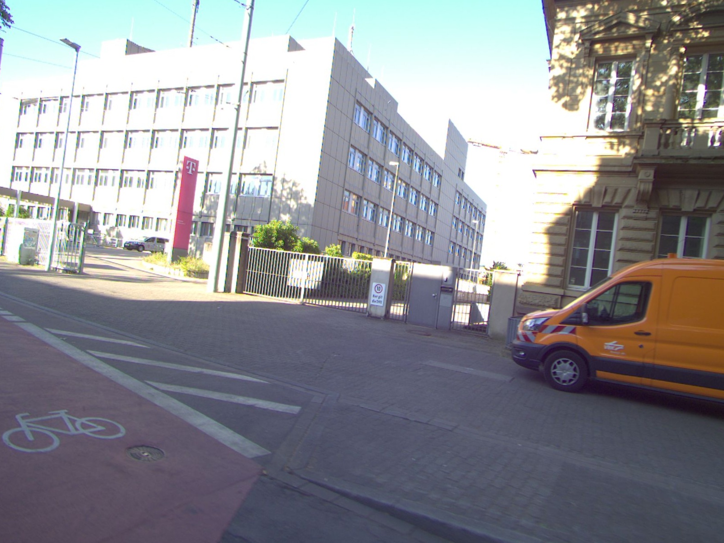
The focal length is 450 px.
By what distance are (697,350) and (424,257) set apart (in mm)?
65123

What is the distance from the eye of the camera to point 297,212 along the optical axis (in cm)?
4394

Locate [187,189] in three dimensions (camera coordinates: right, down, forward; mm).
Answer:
(-9926, -4481, 26340)

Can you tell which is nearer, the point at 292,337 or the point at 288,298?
the point at 292,337

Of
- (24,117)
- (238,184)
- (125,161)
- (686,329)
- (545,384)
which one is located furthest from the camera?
(24,117)

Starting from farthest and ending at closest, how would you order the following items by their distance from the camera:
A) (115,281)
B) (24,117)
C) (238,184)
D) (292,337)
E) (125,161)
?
(24,117) → (125,161) → (238,184) → (115,281) → (292,337)

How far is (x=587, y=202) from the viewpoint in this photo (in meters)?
12.3

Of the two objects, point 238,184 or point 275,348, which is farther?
point 238,184

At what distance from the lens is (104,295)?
1374 cm

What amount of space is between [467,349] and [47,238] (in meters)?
18.3

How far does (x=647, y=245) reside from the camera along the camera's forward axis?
11459mm

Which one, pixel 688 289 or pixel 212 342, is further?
pixel 212 342

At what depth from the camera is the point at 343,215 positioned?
48.2m

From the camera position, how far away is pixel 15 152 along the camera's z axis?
6744 cm

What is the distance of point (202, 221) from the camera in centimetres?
4978

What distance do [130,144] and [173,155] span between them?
8520 millimetres

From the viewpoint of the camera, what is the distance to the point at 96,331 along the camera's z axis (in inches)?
323

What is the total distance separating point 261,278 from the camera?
20127 millimetres

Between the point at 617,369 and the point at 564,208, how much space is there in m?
6.61

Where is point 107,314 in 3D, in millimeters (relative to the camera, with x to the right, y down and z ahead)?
(-5535, 917, 10086)

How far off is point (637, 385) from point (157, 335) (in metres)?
8.44

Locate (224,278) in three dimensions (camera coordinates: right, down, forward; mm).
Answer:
(-5585, 262, 18662)

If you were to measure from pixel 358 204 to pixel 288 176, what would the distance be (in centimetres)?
964
